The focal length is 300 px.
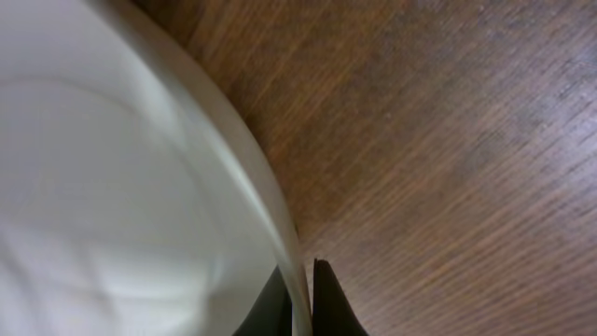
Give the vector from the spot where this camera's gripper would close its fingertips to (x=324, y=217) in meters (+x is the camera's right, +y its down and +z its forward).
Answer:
(0.010, -0.018, 0.006)

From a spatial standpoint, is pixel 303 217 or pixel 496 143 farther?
pixel 303 217

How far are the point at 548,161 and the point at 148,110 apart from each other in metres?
0.115

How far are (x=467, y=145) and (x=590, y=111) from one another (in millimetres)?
28

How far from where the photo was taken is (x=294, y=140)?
0.092m

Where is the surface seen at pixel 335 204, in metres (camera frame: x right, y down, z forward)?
(0.013, 0.012, 0.098)

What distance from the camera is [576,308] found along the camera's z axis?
0.096m

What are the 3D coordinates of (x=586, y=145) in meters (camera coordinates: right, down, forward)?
(0.075, -0.006, 0.078)

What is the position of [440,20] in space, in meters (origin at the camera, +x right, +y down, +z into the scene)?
(0.036, -0.036, 0.074)

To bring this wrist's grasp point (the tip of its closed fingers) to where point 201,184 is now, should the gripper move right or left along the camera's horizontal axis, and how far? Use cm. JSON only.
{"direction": "left", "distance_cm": 3.1}

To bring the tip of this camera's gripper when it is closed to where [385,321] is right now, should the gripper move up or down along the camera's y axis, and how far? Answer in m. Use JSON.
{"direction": "down", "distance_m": 0.023}

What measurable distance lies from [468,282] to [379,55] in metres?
0.079

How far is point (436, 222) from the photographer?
0.308ft

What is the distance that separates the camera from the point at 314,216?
0.332 feet

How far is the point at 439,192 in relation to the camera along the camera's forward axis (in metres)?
0.090

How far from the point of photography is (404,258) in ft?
0.332

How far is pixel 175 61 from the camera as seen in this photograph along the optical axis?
0.088m

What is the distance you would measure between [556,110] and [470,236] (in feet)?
0.137

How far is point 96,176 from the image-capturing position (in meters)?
0.105

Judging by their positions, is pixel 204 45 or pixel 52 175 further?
pixel 52 175

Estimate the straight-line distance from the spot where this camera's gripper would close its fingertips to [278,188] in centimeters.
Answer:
2.9

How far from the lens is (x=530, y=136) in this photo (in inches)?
3.13

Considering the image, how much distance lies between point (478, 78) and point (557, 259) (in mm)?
62

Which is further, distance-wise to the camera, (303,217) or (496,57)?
(303,217)
